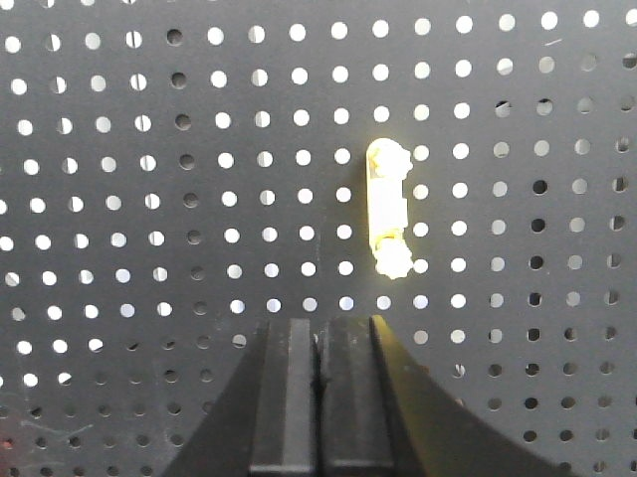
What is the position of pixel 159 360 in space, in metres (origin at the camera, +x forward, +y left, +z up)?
(0.219, 0.070, -0.061)

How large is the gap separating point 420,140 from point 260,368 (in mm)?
134

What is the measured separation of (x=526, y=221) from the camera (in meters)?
0.205

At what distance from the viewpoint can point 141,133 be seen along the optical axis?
20.0 cm

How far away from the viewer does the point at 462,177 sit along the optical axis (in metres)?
0.201

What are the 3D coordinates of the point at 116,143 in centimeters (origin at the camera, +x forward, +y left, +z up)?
(20.0, 8.1, 3.2)

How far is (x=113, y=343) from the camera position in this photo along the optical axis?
21.7 cm

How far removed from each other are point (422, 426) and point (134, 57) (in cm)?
17.9

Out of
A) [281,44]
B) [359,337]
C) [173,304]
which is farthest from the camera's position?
[173,304]

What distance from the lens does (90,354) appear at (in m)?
0.218

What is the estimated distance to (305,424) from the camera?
0.076m

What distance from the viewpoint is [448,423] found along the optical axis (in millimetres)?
71

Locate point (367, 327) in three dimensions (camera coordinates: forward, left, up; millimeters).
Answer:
(107, -11, -23)

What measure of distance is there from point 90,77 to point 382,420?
17.9cm

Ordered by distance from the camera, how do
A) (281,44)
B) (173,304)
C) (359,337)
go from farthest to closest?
1. (173,304)
2. (281,44)
3. (359,337)

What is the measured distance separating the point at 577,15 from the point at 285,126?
0.121 metres

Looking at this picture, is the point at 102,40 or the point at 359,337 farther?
the point at 102,40

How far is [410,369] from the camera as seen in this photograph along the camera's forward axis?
0.088 metres

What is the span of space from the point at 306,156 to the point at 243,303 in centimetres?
6.9

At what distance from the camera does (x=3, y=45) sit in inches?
7.67

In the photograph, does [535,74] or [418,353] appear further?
[418,353]

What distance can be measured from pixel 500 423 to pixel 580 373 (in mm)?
42
